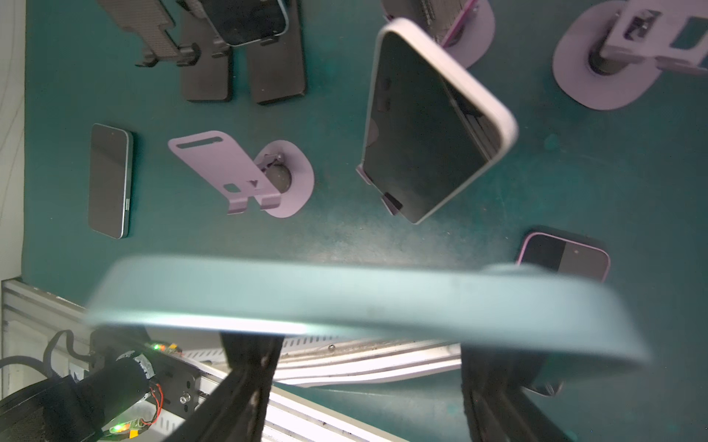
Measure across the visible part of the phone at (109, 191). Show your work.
True size ≈ 14.7 cm
Edge pixels: (108, 236), (112, 127)
Size in pixels = √((112 - 108)² + (236 - 127)²) = 109 px
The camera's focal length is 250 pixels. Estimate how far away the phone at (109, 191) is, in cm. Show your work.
Depth = focal length × true size / size in pixels = 250 × 14.7 / 109 = 33.7 cm
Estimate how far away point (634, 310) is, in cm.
22.9
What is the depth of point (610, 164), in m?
0.227
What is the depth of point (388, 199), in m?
0.233
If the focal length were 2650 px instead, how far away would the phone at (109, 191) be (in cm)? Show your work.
Depth = focal length × true size / size in pixels = 2650 × 14.7 / 109 = 357.4 cm
